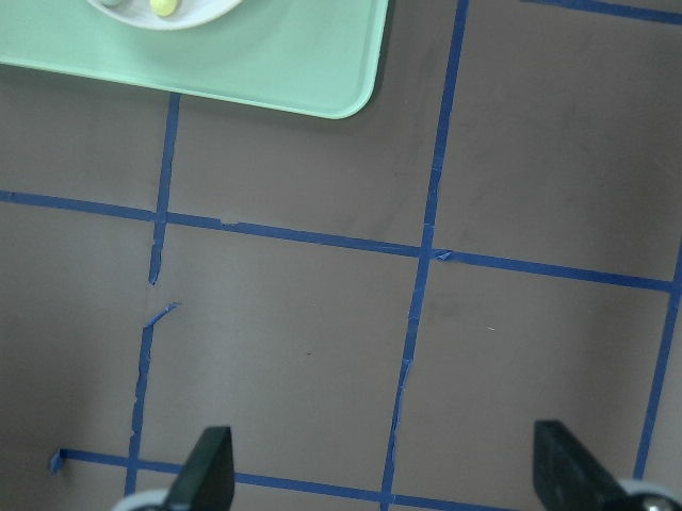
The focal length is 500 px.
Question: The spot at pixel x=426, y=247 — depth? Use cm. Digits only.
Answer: 45.5

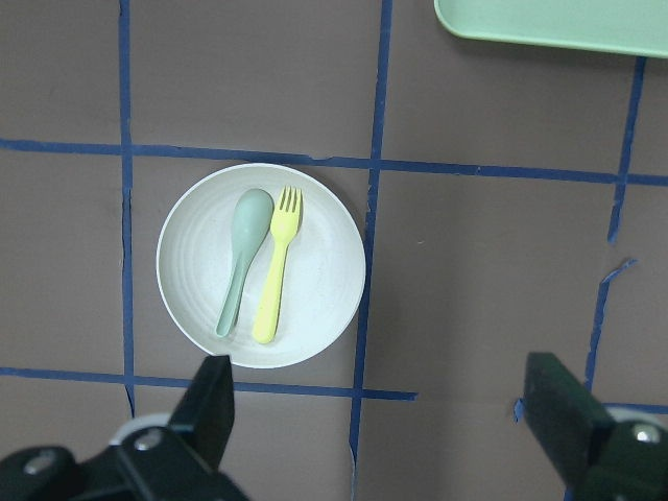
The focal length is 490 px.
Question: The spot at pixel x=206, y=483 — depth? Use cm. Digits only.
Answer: 8.0

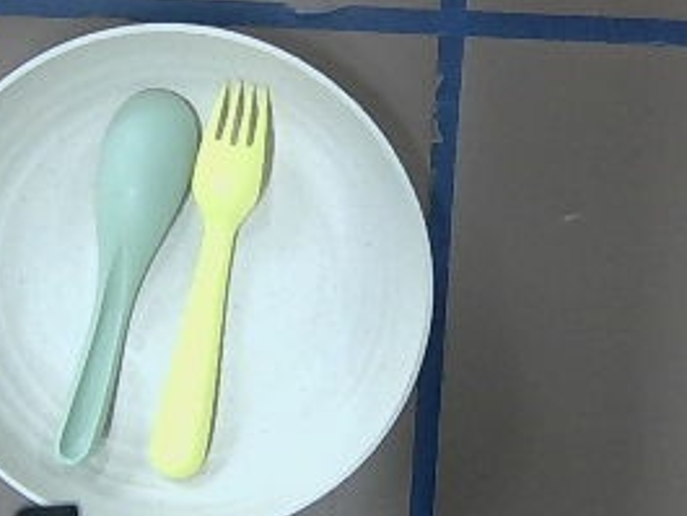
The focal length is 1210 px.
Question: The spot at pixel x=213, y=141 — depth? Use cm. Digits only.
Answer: 46.0

